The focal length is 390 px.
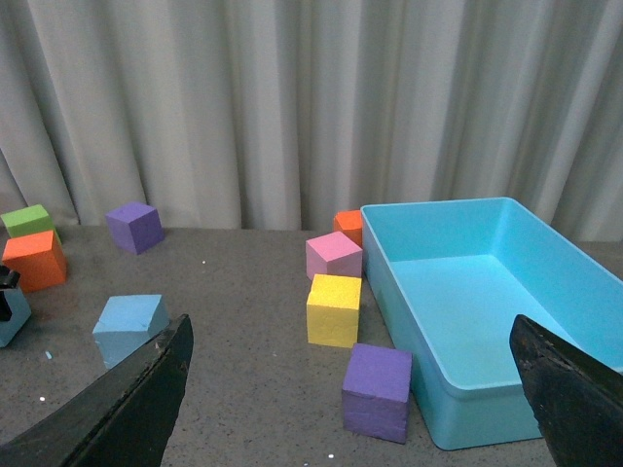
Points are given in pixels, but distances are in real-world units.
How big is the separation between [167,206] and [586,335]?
68.2 centimetres

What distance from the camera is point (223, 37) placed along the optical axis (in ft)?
1.923

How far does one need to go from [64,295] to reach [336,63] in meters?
0.534

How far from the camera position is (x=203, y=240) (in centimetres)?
69.1

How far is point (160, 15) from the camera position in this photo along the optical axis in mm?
547

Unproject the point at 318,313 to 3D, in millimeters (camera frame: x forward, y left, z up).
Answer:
(441, -8, -86)

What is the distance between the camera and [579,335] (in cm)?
46.2

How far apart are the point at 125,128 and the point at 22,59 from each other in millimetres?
177

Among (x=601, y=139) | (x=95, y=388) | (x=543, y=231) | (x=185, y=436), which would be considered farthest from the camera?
(x=601, y=139)

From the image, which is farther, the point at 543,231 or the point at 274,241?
the point at 274,241

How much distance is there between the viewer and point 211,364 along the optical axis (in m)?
0.446

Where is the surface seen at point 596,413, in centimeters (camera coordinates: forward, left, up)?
(7.3, -5.4, -3.3)

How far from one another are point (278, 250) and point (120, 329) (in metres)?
0.305

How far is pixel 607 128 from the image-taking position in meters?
0.627

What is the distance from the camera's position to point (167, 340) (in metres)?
0.086

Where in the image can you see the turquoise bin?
[448,206]

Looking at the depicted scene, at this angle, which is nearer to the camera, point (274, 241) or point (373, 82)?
point (373, 82)

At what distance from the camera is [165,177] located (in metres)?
0.703
